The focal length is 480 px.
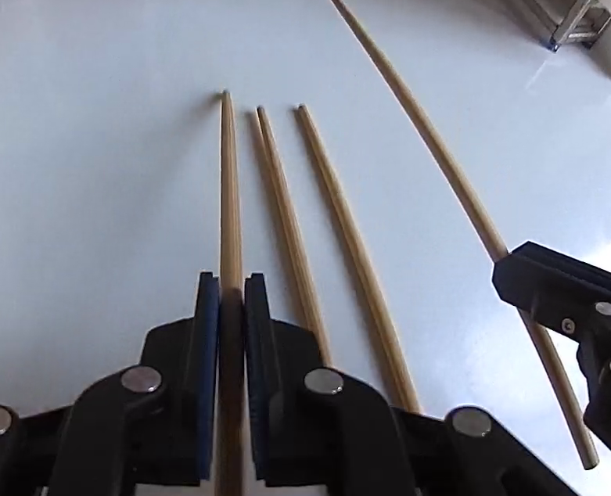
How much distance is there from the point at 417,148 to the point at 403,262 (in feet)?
0.242

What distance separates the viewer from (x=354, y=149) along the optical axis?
25.7cm

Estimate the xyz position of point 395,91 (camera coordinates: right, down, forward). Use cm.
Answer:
(5.8, -9.4, 28.3)

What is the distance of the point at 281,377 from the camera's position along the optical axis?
83 mm

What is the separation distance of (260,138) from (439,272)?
116 mm

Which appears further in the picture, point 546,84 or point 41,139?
point 546,84

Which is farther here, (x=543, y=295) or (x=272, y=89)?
(x=272, y=89)

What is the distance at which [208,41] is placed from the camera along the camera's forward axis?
0.262m

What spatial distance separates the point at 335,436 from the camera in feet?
0.247

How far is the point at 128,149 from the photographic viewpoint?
220 millimetres

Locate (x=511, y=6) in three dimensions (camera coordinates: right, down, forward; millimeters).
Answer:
(201, -211, 377)

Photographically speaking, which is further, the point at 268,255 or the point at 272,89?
the point at 272,89

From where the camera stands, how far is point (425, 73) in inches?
11.79

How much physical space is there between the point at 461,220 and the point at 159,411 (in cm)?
21.8

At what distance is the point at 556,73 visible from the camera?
35.1 centimetres

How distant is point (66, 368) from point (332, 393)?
0.139 metres

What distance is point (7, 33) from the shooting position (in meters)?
0.226

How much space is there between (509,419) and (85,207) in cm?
23.1

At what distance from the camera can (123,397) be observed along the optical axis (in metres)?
0.073

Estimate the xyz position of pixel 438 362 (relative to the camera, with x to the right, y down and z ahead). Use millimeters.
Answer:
(64, 56, 221)

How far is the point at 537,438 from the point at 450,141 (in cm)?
18.0

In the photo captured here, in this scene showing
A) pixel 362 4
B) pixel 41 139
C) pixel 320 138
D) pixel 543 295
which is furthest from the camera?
pixel 362 4

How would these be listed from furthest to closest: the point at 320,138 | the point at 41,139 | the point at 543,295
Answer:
the point at 320,138 > the point at 41,139 > the point at 543,295
